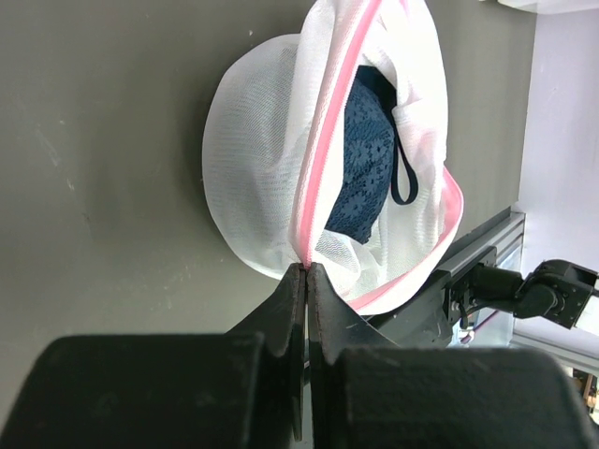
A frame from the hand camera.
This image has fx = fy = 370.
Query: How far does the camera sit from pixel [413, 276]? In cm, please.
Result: That's 19.2 cm.
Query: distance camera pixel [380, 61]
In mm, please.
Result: Pixel [380, 61] sits about 197 mm away.
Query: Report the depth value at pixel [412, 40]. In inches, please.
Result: The depth is 7.8 in.
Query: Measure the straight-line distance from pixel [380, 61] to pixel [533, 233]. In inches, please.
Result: Around 29.1 in.
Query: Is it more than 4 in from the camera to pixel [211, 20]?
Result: yep
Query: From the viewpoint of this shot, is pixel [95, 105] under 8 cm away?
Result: nope
